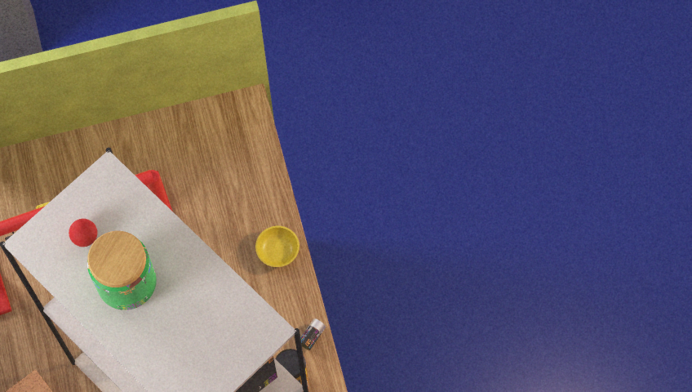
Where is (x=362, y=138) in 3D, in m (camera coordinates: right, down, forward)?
(0.040, -0.138, 4.050)

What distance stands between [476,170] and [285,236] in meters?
1.098

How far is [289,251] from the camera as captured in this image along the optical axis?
3001mm

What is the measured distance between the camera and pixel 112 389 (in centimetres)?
290.8

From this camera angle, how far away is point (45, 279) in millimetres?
2355

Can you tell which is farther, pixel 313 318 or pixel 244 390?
pixel 313 318

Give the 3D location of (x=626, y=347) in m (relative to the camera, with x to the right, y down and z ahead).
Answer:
(0.640, 0.345, 3.846)

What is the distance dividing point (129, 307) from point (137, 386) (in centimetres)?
31.5

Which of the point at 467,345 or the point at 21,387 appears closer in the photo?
the point at 21,387

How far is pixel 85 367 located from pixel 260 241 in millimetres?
378

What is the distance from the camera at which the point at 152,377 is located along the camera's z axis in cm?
230.0

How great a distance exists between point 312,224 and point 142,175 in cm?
114.6

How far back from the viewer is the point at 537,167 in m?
4.014

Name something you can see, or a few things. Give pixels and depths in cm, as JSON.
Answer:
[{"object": "battery", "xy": [312, 333], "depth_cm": 292.1}, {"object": "ball", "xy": [82, 232], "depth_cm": 233.9}]

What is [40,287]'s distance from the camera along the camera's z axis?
9.802ft

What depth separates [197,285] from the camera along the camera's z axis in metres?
2.349

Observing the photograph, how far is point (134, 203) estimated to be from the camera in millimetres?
2395

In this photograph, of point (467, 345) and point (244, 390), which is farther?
point (467, 345)
